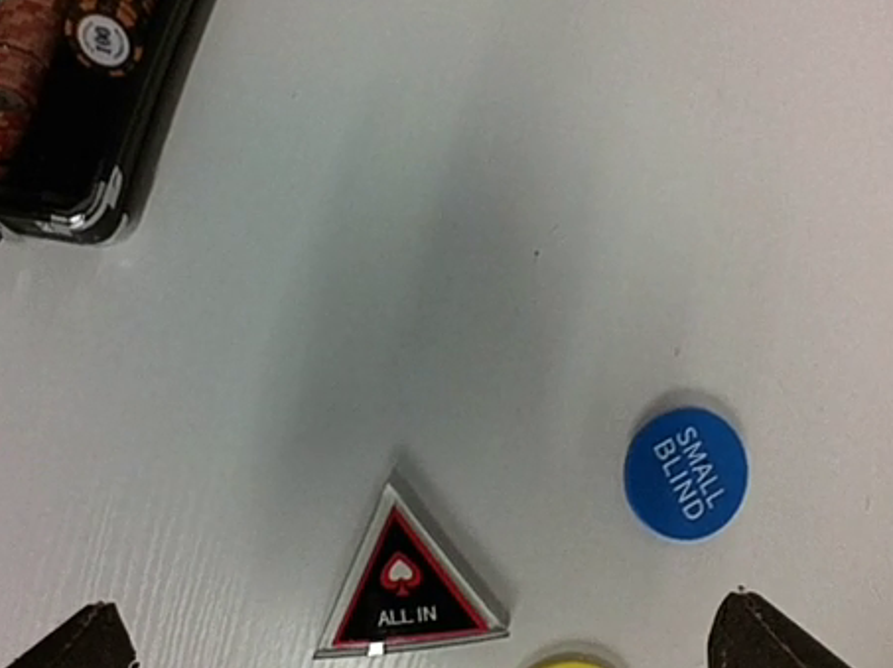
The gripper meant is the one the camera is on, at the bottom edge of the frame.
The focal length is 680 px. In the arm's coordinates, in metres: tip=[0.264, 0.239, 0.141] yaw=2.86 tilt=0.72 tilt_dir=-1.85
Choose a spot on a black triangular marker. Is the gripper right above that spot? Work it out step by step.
Black triangular marker: at (411, 596)
Where the gripper would land: (420, 557)
Offset right in the picture ≈ -0.003 m
Offset up in the picture ≈ -0.013 m
Picture right, in the arm's axes = (cos(yaw), sin(yaw)) = (cos(2.86), sin(2.86)) = (-0.961, 0.278)
Picture up, in the arm's axes = (-sin(yaw), cos(yaw)) = (-0.278, -0.961)
Move = offset right × picture right + offset up × picture up = -0.003 × (-0.961, 0.278) + (-0.013) × (-0.278, -0.961) = (0.006, 0.012) m
Target = tip + move = (0.264, 0.239) + (0.006, 0.012) = (0.270, 0.251) m
Distance to move = √(0.006² + 0.012²) = 0.013 m
Lined up (within 0.02 m)? 0.013 < 0.02, so yes
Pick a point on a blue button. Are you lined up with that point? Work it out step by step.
Blue button: at (686, 458)
Where the gripper would land: (420, 557)
Offset right in the picture ≈ 0.100 m
Offset up in the picture ≈ 0.032 m
Picture right, in the arm's axes = (cos(yaw), sin(yaw)) = (cos(2.86), sin(2.86)) = (-0.961, 0.278)
Picture up, in the arm's axes = (-sin(yaw), cos(yaw)) = (-0.278, -0.961)
Move = offset right × picture right + offset up × picture up = 0.100 × (-0.961, 0.278) + 0.032 × (-0.278, -0.961) = (-0.105, -0.003) m
Target = tip + move = (0.264, 0.239) + (-0.105, -0.003) = (0.159, 0.236) m
Distance to move = √((-0.105)² + (-0.003)²) = 0.105 m
Lined up (within 0.02 m)? 0.105 ≥ 0.02, so no
